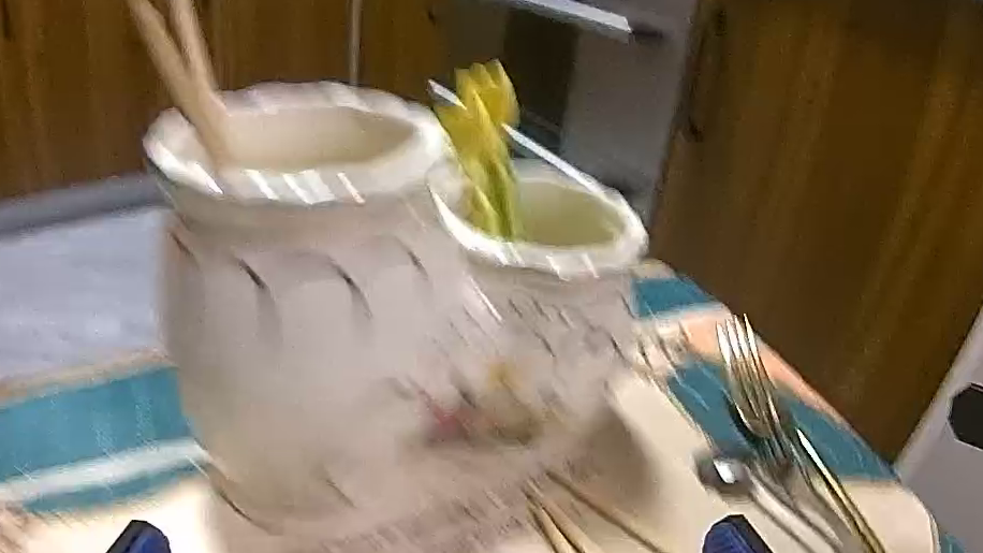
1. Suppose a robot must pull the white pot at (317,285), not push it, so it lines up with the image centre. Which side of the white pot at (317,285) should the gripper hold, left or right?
right
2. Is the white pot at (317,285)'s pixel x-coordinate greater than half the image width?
no
